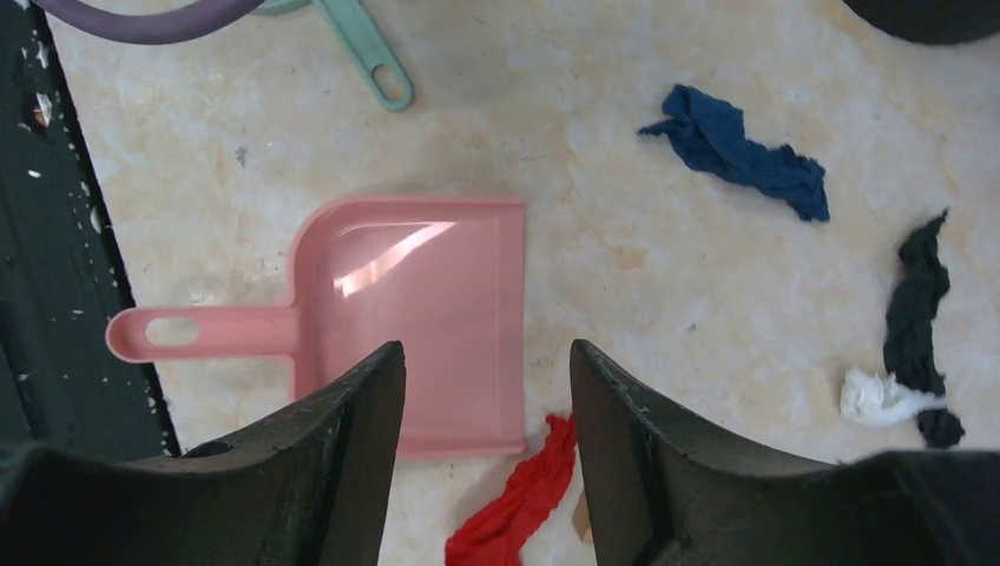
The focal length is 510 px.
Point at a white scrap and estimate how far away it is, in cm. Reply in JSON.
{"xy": [879, 399], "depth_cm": 29.9}
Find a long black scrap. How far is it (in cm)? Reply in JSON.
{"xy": [920, 313], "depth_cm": 31.3}
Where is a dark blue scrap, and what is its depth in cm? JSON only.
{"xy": [737, 151], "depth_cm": 28.2}
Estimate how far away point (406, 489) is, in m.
0.29
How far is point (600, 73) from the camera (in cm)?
30.4
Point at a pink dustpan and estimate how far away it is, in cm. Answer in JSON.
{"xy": [413, 301], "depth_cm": 29.3}
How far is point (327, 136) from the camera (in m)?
0.29
